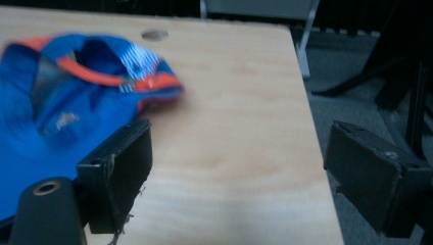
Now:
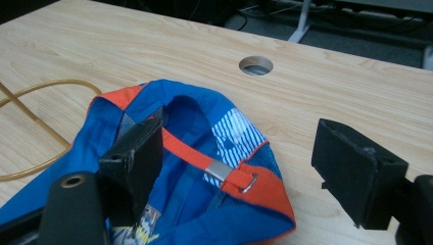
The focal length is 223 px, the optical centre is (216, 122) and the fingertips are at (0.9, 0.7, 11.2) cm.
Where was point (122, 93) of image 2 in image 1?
[34, 40]
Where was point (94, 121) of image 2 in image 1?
[9, 67]
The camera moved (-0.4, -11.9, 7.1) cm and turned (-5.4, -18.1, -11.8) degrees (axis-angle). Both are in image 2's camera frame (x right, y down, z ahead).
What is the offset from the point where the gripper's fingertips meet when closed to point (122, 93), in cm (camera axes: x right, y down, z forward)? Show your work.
Same point in image 1: (34, 40)
Lens distortion: small
Without the rotation = (34, 40) rotated by (5.4, 18.1, 11.8) degrees = (143, 6)
Disparity in y = 6 - 93 = -87 px
Pixels from centre = 6 - 122 = -116 px
Depth = (focal length * move down - pixels from centre * move ahead) / disparity = (223 * (-11.9) - (-116) * 7.1) / (-87) = (-2653.7 - (-823.6)) / (-87) = -1830.1 / (-87) = 21.0 cm
Right of the camera = (x - centre x) * depth / focal length = (122 - 216) * 21.0 / 223 = -8.9 cm
Down from the camera = (y - centre y) * depth / focal length = (93 - 122) * 21.0 / 223 = -2.7 cm
Offset = (right, down, depth) - fingertips = (-8.9, -2.7, 21.0) - (0.9, 0.7, 11.2) = (-9.8, -3.4, 9.8) cm
Between the fingers? no
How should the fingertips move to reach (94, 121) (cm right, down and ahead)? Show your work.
Same point in image 1: (9, 67)
Lens distortion: small
Without the rotation = (9, 67) rotated by (5.4, 18.1, 11.8) degrees = (123, 28)
Disparity in y = 28 - 121 = -93 px
Pixels from centre = 28 - 122 = -94 px
Depth = (focal length * move down - pixels from centre * move ahead) / disparity = (223 * (-11.9) - (-94) * 7.1) / (-93) = (-2653.7 - (-667.4)) / (-93) = -1986.3 / (-93) = 21.4 cm
Right of the camera = (x - centre x) * depth / focal length = (94 - 216) * 21.4 / 223 = -11.7 cm
Down from the camera = (y - centre y) * depth / focal length = (121 - 122) * 21.4 / 223 = -0.1 cm
Offset = (right, down, depth) - fingertips = (-11.7, -0.1, 21.4) - (0.9, 0.7, 11.2) = (-12.6, -0.8, 10.2) cm
Between the fingers? no
